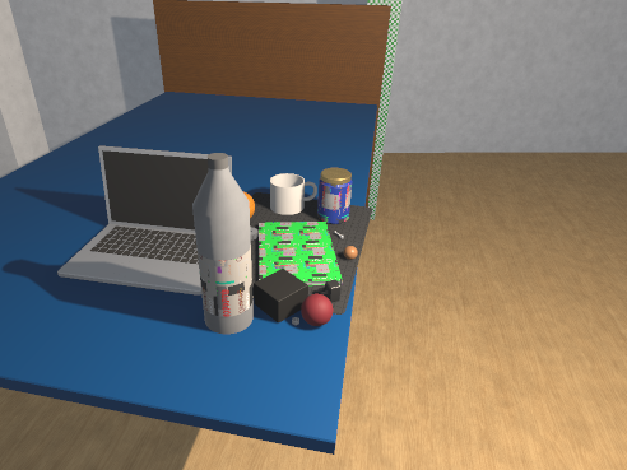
**in the picture how much farther away the book at [298, 251] is than the ball at [316, 310]
Use a full sentence.**
With the ball at [316, 310] set to zero depth, the book at [298, 251] sits at 8.6 inches.

**Pick the nearer of the mug at [288, 196] and the bottle at [223, 249]. Use a full sentence.**
Of the mug at [288, 196] and the bottle at [223, 249], the lower depth value goes to the bottle.

**What's the camera's distance to the point at [330, 285]? Use a full sentence.**
The camera sees the point at [330, 285] at a depth of 32.9 inches.

**What depth does the camera see the point at [191, 218] at? Use a full sentence.**
The distance between the lens and the point at [191, 218] is 39.8 inches.

**Who's closer to the camera, the point at [563, 415] or the point at [199, 172]? Use a full sentence.**
In the depth comparison of the point at [563, 415] and the point at [199, 172], the closer one is the point at [199, 172].

